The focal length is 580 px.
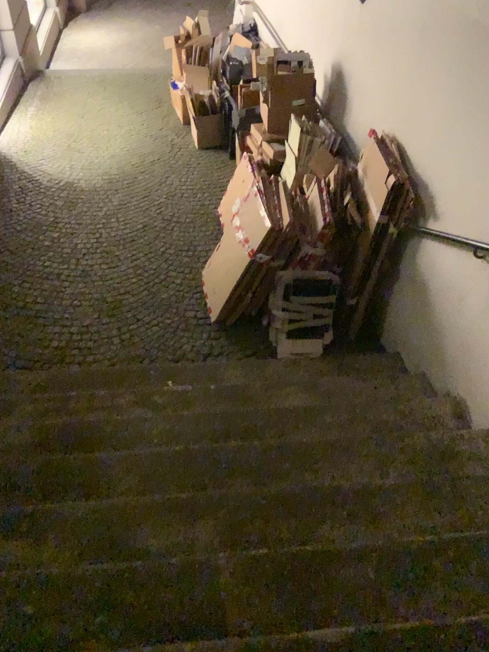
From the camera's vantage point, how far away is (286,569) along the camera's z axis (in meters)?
1.84

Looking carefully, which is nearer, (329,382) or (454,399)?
(454,399)

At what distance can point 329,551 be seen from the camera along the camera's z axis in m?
1.90

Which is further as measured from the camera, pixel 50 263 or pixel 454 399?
pixel 50 263

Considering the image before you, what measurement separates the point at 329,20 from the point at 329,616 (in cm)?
409

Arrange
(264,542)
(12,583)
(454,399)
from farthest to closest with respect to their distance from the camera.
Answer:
(454,399) → (264,542) → (12,583)

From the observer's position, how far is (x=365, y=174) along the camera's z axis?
136 inches

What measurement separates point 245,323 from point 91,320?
3.54ft

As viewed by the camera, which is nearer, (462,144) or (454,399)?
(462,144)

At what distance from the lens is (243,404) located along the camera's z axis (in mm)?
3074

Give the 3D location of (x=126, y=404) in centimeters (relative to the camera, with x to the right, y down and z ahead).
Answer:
(-63, 42, 308)

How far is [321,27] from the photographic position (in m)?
4.47

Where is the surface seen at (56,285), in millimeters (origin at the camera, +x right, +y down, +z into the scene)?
(-1398, -302, 4276)

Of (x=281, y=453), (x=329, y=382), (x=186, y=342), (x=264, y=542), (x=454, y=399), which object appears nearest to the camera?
(x=264, y=542)

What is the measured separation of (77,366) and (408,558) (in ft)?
7.78

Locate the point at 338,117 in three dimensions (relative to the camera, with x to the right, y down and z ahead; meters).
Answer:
(0.71, -1.58, 4.34)

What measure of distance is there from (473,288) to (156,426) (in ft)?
5.38

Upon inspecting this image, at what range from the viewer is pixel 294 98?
4.42 meters

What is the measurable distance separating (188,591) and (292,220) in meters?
2.41

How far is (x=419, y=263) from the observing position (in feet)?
10.7

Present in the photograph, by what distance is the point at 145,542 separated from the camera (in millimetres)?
2008

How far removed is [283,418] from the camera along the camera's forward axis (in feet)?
9.45

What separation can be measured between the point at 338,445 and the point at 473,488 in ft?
1.89
